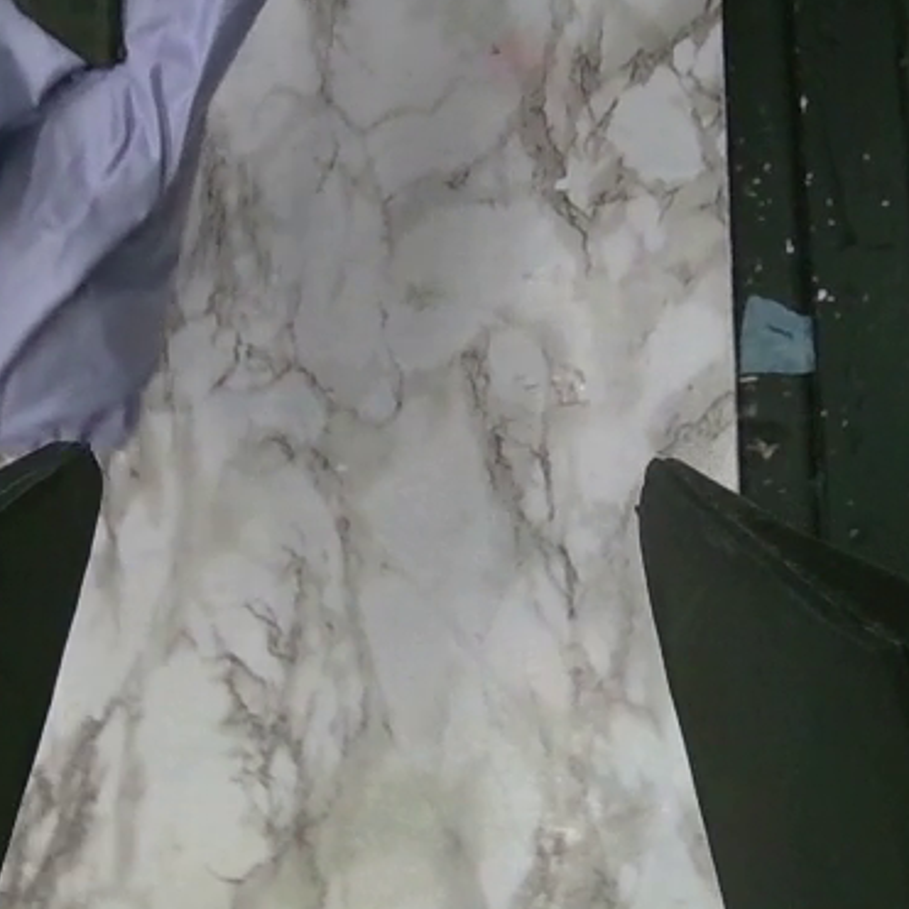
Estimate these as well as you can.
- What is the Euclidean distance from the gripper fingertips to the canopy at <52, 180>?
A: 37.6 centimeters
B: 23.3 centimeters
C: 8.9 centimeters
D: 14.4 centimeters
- D: 14.4 centimeters
